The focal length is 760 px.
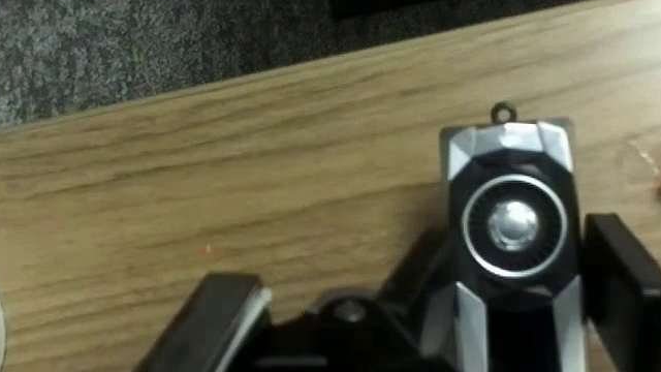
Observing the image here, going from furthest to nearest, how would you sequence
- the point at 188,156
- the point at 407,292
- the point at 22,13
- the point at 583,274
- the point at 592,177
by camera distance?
1. the point at 22,13
2. the point at 188,156
3. the point at 592,177
4. the point at 583,274
5. the point at 407,292

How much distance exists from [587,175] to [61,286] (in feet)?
0.559

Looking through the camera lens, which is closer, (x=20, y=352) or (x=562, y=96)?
(x=562, y=96)

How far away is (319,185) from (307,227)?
0.044 feet

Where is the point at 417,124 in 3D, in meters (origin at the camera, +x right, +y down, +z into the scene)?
(0.026, -0.018, 0.220)

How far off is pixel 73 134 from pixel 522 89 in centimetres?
14.6

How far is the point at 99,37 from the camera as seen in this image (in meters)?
1.119

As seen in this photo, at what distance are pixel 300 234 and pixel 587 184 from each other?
85 millimetres

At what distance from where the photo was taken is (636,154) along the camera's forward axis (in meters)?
0.200

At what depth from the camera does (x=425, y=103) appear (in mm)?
219

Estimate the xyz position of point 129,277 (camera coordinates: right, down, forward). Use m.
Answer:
(-0.064, 0.029, 0.248)

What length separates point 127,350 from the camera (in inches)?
9.72

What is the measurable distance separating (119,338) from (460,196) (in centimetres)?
13.5

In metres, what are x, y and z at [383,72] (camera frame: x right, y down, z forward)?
(0.016, -0.033, 0.224)

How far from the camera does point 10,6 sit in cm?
117.0

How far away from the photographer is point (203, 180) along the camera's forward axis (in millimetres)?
242

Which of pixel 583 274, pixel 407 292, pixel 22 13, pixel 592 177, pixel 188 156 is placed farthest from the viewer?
pixel 22 13

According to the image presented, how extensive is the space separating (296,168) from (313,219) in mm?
16

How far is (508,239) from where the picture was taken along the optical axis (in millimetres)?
161

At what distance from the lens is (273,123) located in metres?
0.235

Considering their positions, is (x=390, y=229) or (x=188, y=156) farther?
(x=188, y=156)

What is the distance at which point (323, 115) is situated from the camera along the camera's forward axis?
0.753ft

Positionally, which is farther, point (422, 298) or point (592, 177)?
point (592, 177)
